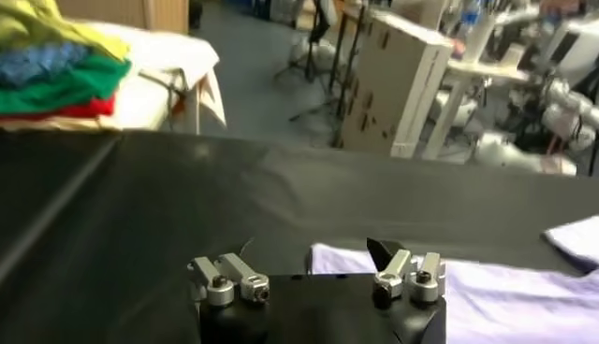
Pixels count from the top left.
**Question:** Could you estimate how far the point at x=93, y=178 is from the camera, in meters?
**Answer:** around 0.368 m

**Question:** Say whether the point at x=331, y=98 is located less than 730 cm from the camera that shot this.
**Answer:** yep

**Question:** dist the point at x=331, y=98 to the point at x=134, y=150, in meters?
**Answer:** around 2.660 m

